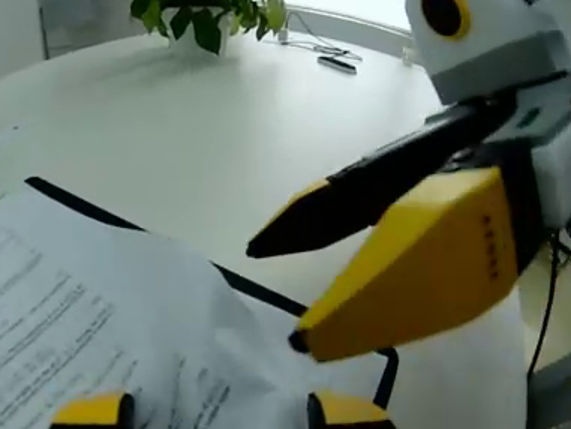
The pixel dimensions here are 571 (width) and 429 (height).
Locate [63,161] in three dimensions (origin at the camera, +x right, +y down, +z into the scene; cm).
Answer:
(-20.6, -5.8, 24.4)

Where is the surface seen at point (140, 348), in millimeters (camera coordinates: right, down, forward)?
(-63, 59, 120)

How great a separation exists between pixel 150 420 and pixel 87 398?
30mm

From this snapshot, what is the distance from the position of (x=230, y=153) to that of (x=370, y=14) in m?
2.158

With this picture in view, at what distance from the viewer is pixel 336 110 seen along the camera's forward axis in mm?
444

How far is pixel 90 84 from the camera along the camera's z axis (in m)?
0.455

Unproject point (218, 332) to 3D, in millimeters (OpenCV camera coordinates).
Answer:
(-30, 54, 135)

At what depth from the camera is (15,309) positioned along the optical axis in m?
0.115

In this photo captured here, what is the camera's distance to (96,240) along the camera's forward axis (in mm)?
168

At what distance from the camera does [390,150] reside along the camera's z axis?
0.135 meters

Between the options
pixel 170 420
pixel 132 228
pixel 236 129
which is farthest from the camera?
pixel 236 129

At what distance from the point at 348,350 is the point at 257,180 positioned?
0.210 m

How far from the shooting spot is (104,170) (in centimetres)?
23.9

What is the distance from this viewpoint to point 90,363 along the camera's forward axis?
107mm

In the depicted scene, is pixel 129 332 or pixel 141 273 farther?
pixel 141 273

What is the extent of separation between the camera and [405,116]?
511 millimetres

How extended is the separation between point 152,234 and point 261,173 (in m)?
0.115

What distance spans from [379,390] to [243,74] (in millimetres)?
554

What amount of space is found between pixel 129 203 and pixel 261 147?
14.4 centimetres

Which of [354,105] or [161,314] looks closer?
[161,314]

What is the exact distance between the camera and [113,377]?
0.347 ft

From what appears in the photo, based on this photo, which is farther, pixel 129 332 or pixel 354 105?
pixel 354 105

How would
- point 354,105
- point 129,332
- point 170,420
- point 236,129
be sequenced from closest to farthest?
point 170,420, point 129,332, point 236,129, point 354,105
